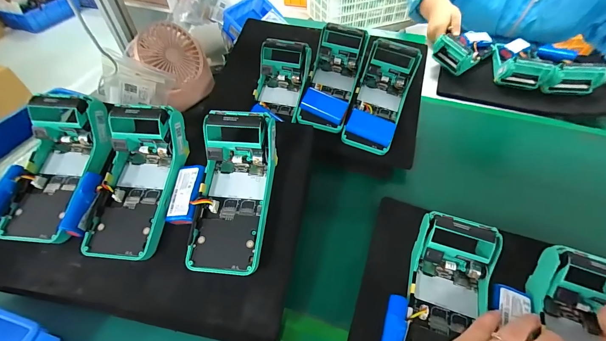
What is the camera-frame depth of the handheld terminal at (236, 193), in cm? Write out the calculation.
Edges: (244, 111), (222, 274)
Physical span parallel to the image plane ≈ 18.2 cm
Apparent span = √((244 - 222)² + (274 - 111)²) = 164 px
Focal length ≈ 290 px
Depth = focal length · physical span / apparent span = 290 · 18.2 / 164 = 32.2 cm
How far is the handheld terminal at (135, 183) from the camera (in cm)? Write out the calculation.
Edges: (154, 106), (121, 260)
Physical span parallel to the image plane ≈ 17.9 cm
Apparent span = √((154 - 121)² + (260 - 106)²) = 157 px
Depth = focal length · physical span / apparent span = 290 · 17.9 / 157 = 33.1 cm
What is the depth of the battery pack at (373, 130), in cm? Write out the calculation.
Edges: (349, 118), (393, 137)
Physical span parallel to the image plane ≈ 7.0 cm
Apparent span = √((393 - 349)² + (137 - 118)²) = 48 px
Depth = focal length · physical span / apparent span = 290 · 7.0 / 48 = 42.3 cm
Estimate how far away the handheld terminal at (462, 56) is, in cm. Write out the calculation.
Edges: (432, 49), (493, 49)
Physical span parallel to the image plane ≈ 13.3 cm
Apparent span = 493 - 432 = 61 px
Depth = focal length · physical span / apparent span = 290 · 13.3 / 61 = 63.2 cm
